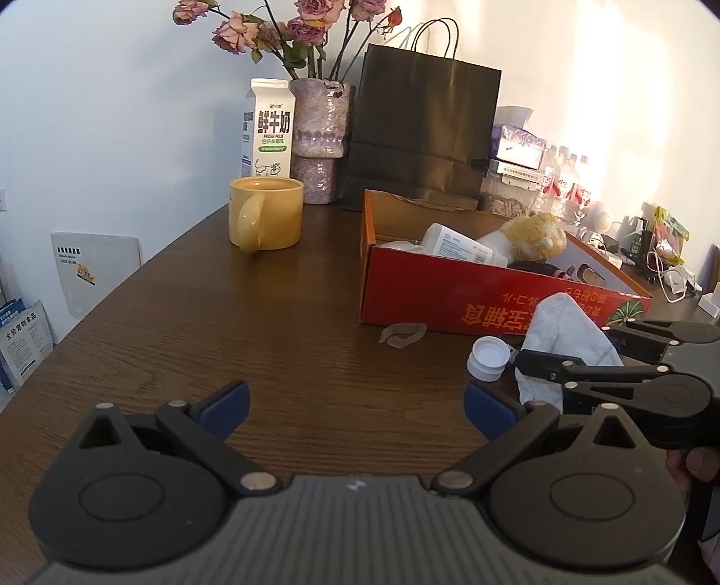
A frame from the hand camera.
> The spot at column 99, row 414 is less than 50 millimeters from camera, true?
no
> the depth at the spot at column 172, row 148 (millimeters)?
Depth: 663 millimeters.
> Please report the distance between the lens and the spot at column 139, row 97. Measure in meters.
Somewhere near 0.592 meters.
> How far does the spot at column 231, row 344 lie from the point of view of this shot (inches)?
Approximately 9.5 inches.
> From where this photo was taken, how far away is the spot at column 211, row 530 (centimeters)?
4.2 centimeters or so.
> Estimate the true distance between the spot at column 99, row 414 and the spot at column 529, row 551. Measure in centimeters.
approx 10.6 centimeters
